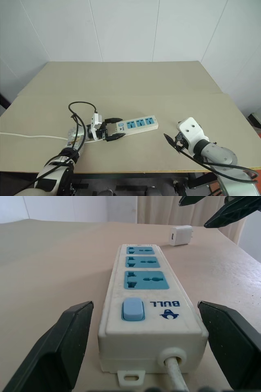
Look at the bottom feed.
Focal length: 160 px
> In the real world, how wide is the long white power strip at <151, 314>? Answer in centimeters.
5.7
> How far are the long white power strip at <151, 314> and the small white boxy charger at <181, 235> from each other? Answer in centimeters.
29.0
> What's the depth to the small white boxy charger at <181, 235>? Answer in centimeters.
33.0
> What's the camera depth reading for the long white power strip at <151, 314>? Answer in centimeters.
9.2
